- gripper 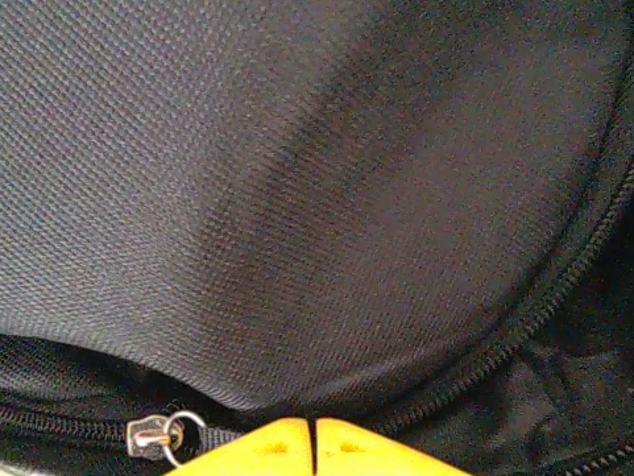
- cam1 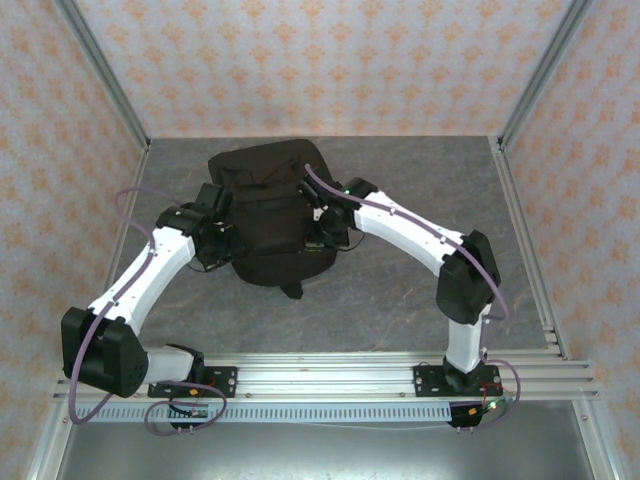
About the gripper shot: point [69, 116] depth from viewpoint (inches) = 3.1
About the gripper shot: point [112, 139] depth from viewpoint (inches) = 3.2
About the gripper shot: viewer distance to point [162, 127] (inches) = 3.1
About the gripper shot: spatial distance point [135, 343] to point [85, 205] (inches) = 1.1
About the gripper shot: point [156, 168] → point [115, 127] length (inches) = 0.3
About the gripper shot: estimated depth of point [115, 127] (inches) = 3.2
